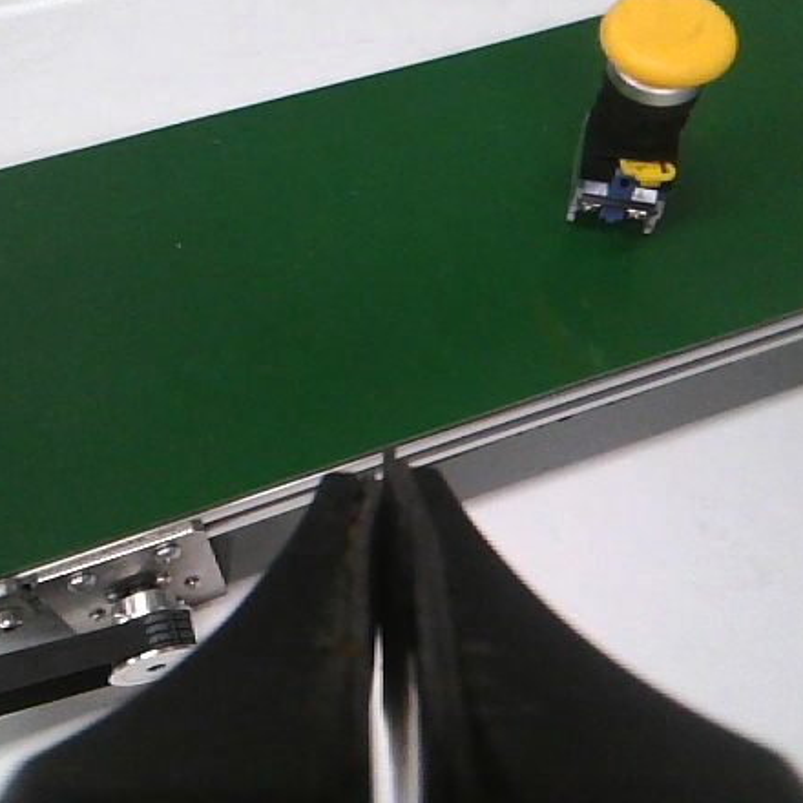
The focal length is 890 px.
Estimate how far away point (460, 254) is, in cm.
30.8
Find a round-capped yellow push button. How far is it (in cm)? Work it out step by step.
Pixel: (668, 37)
Endpoints: (601, 38), (736, 38)
Apparent size = 736 - 601 = 135 px
Physical size ≈ 3.7 cm
Distance from the camera = focal length × physical size / apparent size = 890 × 3.7 / 135 = 24.4 cm
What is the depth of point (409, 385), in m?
0.282
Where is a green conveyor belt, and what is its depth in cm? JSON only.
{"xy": [72, 351], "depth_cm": 28.8}
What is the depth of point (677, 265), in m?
0.305
